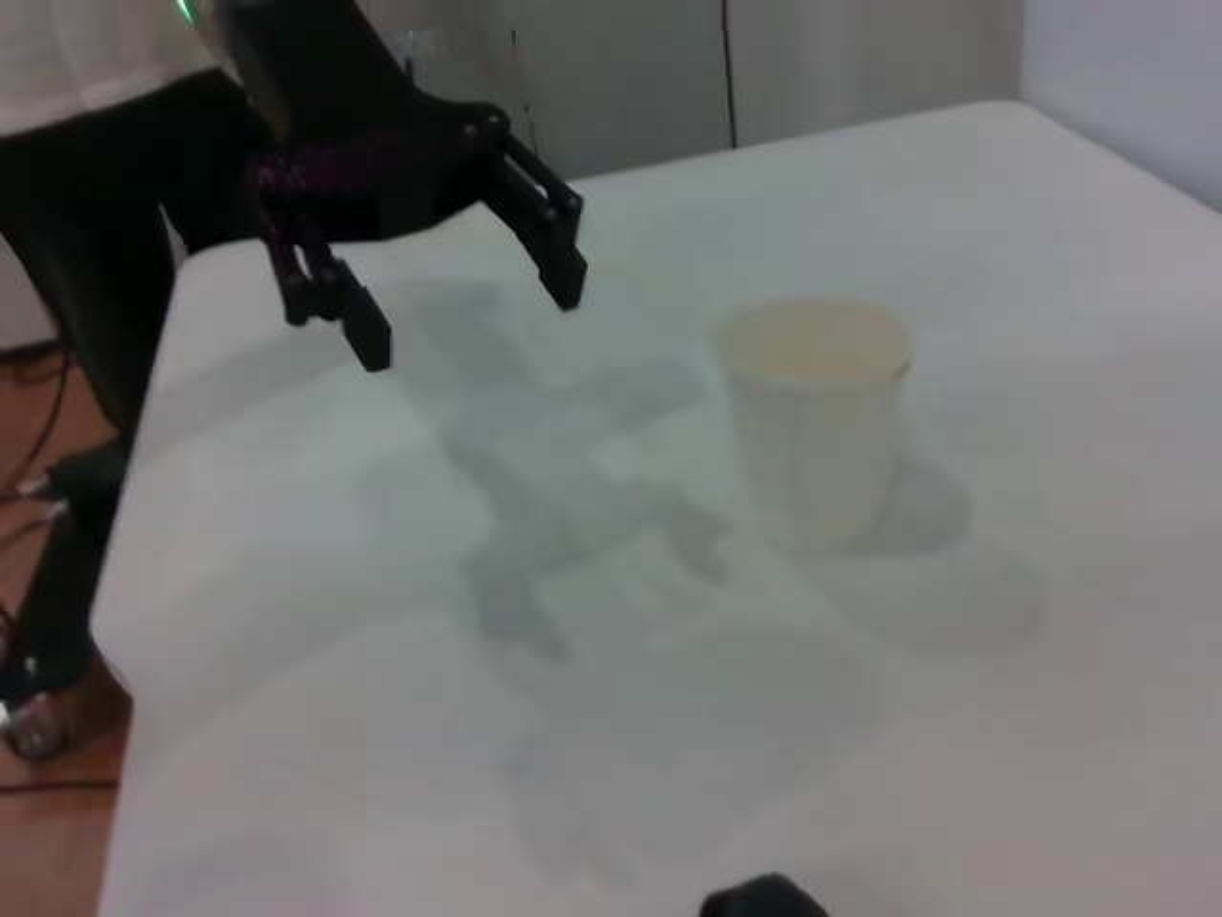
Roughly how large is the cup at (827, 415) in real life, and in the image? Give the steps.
Physical size ~ 9.8 cm
Edges: (804, 298), (853, 542)
Size in the image = sqrt((853 - 804)**2 + (542 - 298)**2) = 249 px
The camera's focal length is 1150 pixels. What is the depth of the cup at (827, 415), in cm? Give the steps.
Depth = focal length * physical size / size in the image = 1150 * 9.8 / 249 = 45.3 cm
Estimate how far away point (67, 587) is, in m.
1.674
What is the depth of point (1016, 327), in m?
0.581
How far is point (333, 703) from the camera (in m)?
0.407
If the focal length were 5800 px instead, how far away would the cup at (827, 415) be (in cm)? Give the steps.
Depth = focal length * physical size / size in the image = 5800 * 9.8 / 249 = 228.3 cm
